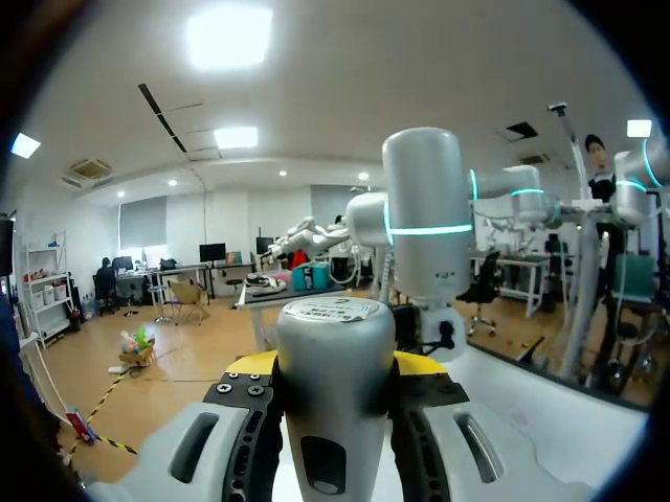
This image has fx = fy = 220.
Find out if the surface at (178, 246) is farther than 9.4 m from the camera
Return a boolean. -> False
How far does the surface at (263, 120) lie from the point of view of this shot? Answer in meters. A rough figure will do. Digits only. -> 2.2
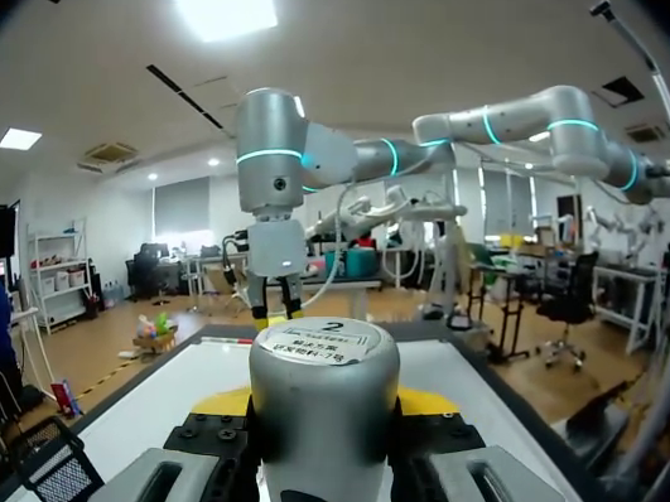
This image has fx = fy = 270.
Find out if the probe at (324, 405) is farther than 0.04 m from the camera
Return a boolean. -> True
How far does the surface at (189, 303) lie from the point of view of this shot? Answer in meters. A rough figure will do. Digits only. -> 4.1
